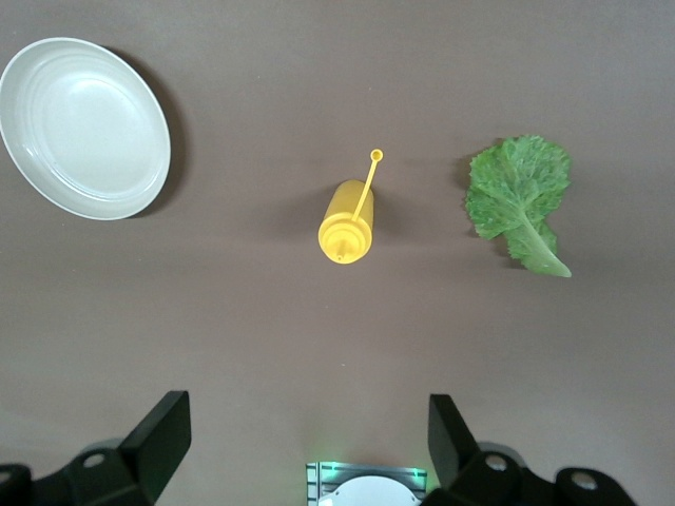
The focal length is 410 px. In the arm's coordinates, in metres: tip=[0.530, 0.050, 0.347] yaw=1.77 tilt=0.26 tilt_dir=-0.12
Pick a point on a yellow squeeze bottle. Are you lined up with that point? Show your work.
Yellow squeeze bottle: pixel (345, 231)
Where the gripper would land: (344, 242)
Error right in the image ~ 0.001 m
Error up in the image ~ 0.009 m
Image right, in the arm's axes = (cos(yaw), sin(yaw)) = (cos(1.77), sin(1.77)) = (-0.198, 0.980)
Image up, in the arm's axes = (-sin(yaw), cos(yaw)) = (-0.980, -0.198)
Move = error right * image right + error up * image up = 0.001 * (-0.198, 0.980) + 0.009 * (-0.980, -0.198) = (-0.009, -0.001) m
Goal = tip + move = (0.530, 0.050) + (-0.009, -0.001) = (0.521, 0.049) m
Length of the move = sqrt((-0.009)**2 + (-0.001)**2) = 0.009 m
Lined up (within 0.02 m)? 0.009 < 0.02, so yes
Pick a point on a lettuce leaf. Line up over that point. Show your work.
Lettuce leaf: pixel (521, 174)
Where the gripper would land: (344, 242)
Error right in the image ~ 0.186 m
Error up in the image ~ 0.035 m
Image right, in the arm's axes = (cos(yaw), sin(yaw)) = (cos(1.77), sin(1.77)) = (-0.198, 0.980)
Image up, in the arm's axes = (-sin(yaw), cos(yaw)) = (-0.980, -0.198)
Move = error right * image right + error up * image up = 0.186 * (-0.198, 0.980) + 0.035 * (-0.980, -0.198) = (-0.071, 0.175) m
Goal = tip + move = (0.530, 0.050) + (-0.071, 0.175) = (0.459, 0.225) m
Length of the move = sqrt((-0.071)**2 + 0.175**2) = 0.189 m
Lined up before moving (within 0.02 m)? 0.189 >= 0.02, so no
